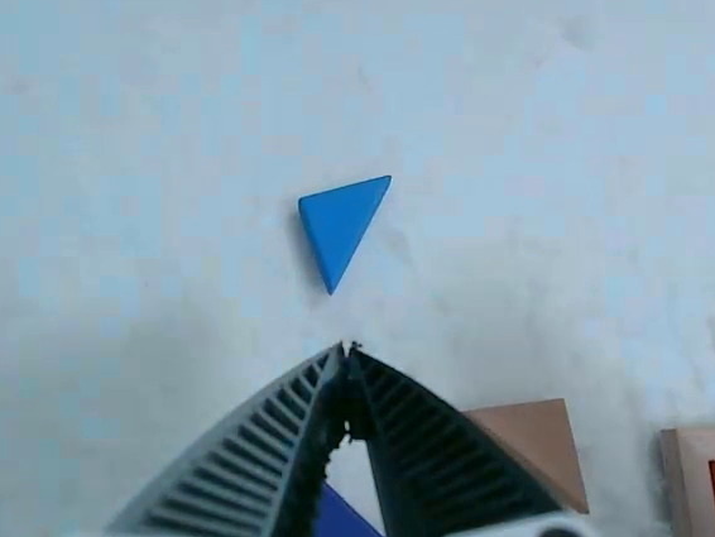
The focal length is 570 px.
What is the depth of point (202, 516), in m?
0.081
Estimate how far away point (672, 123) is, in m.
0.229
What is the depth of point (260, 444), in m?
0.094
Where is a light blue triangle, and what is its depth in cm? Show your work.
Pixel: (342, 224)
Edge pixels: (298, 202), (363, 236)
Span in the image = √((363 - 298)² + (236 - 202)²) = 73 px
Real span ≈ 2.4 cm
Depth = focal length · real span / span in the image = 570 · 2.4 / 73 = 18.7 cm
